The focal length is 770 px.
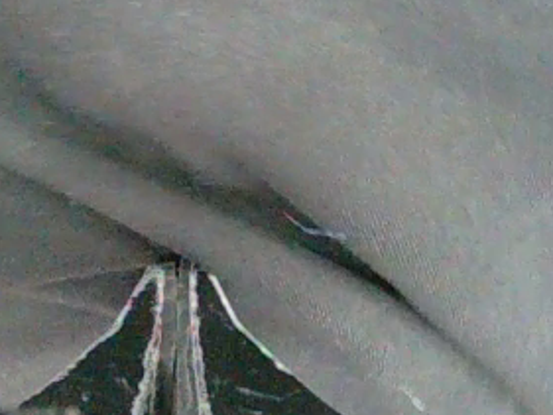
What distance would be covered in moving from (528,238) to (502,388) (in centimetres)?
3.5

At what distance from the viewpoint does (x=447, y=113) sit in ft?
0.440

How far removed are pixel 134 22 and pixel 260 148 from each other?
0.029 meters

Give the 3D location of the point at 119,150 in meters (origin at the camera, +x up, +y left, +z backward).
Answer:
(0.009, 0.026, -0.125)

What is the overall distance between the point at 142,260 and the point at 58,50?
43 millimetres

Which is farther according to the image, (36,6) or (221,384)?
(36,6)

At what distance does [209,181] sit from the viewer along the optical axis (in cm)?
13.1

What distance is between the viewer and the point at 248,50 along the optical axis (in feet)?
0.390

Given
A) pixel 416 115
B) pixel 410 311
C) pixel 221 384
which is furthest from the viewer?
pixel 410 311

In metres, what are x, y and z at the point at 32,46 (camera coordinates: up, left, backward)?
(0.025, 0.037, -0.114)

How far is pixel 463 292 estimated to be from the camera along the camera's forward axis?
149 mm

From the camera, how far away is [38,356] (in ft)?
0.479

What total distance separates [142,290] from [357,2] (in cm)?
5.7

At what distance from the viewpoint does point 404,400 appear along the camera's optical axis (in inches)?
6.24

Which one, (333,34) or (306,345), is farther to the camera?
(306,345)

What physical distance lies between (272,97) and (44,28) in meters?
0.037

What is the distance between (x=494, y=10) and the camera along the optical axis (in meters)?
0.127

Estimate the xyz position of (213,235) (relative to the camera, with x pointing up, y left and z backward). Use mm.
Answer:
(-5, 11, -135)

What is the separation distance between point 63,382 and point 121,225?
0.168 feet

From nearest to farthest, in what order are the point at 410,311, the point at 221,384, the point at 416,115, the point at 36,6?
the point at 221,384 < the point at 36,6 < the point at 416,115 < the point at 410,311

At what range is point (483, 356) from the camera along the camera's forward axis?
15.8cm

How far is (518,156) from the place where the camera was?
0.464 ft
